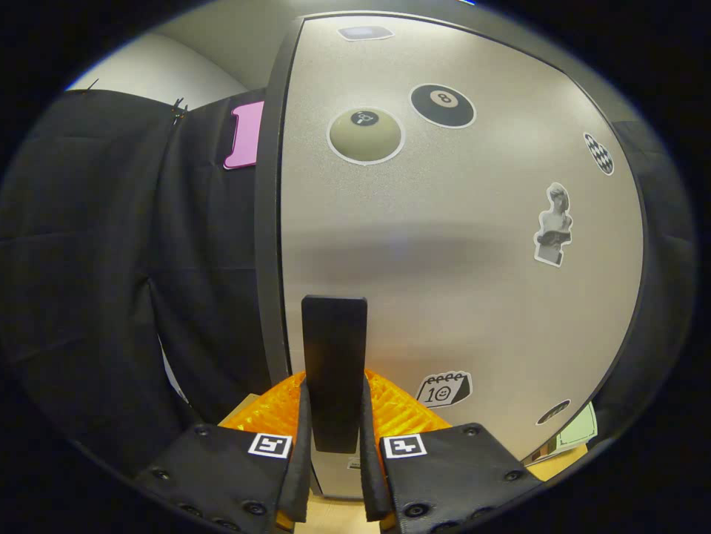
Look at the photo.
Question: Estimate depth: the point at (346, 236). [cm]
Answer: Around 12.9 cm.

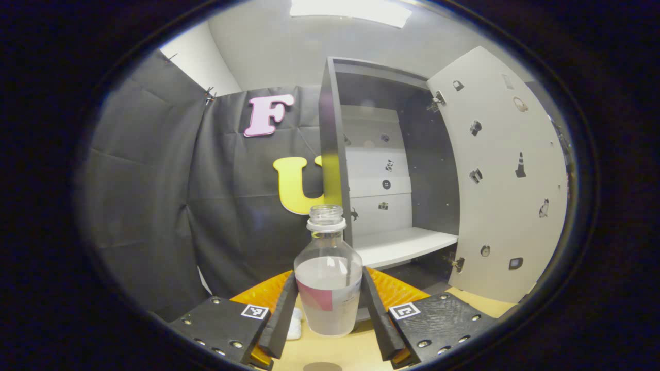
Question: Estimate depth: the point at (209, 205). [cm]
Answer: Around 65.3 cm.

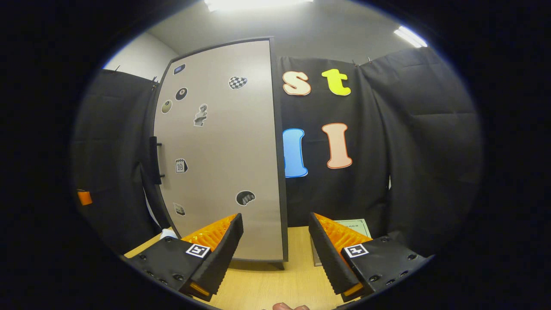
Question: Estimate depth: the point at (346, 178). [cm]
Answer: Around 84.1 cm.

